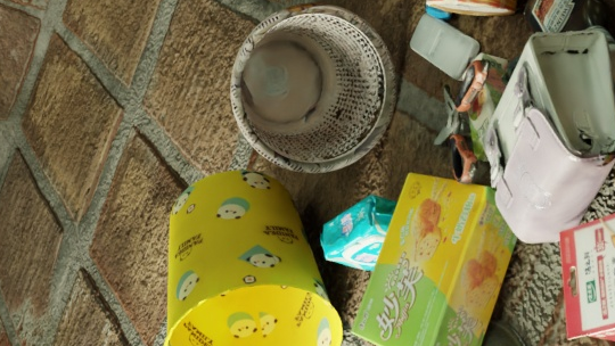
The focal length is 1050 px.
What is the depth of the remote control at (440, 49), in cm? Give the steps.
Opposite edges: (416, 25), (470, 63)
True span across the line of sight ≈ 8.6 cm
Span in the image = √((470 − 416)² + (63 − 25)²) = 66 px
Depth = focal length × true span ÷ span in the image = 1050 × 8.6 ÷ 66 = 136.8 cm
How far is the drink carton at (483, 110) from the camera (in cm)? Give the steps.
Opposite edges: (503, 59), (476, 151)
True span across the line of sight ≈ 11.3 cm
Span in the image = √((503 − 476)² + (151 − 59)²) = 96 px
Depth = focal length × true span ÷ span in the image = 1050 × 11.3 ÷ 96 = 123.6 cm
